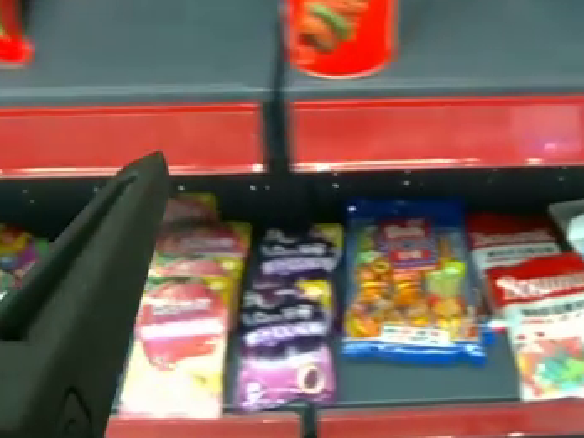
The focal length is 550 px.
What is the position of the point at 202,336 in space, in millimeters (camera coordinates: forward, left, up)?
(646, 100, -134)

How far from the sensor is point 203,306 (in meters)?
0.662

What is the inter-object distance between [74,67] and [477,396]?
0.509 metres

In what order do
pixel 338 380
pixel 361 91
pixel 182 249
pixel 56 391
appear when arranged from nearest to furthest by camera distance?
pixel 56 391, pixel 361 91, pixel 338 380, pixel 182 249

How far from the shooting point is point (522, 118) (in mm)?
294

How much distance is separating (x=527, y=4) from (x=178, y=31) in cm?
23.9

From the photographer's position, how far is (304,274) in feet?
2.281

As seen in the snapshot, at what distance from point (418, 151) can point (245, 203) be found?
489mm

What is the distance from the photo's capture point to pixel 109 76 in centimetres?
32.6

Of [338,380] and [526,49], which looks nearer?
[526,49]

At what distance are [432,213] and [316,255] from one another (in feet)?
0.543

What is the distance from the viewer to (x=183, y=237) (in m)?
0.759

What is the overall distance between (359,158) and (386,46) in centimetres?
6.6

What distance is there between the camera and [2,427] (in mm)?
67

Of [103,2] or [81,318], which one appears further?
[103,2]

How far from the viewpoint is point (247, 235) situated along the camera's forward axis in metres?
0.751

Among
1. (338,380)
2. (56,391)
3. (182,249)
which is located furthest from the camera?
(182,249)

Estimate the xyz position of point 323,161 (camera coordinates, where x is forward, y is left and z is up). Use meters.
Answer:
(0.312, -0.018, 0.032)

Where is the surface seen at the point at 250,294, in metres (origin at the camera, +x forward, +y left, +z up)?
(0.696, 0.049, -0.093)

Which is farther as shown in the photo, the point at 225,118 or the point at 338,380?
the point at 338,380

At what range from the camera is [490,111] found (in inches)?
11.53

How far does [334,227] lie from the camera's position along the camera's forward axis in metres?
0.736

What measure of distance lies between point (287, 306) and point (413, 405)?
18.5 centimetres
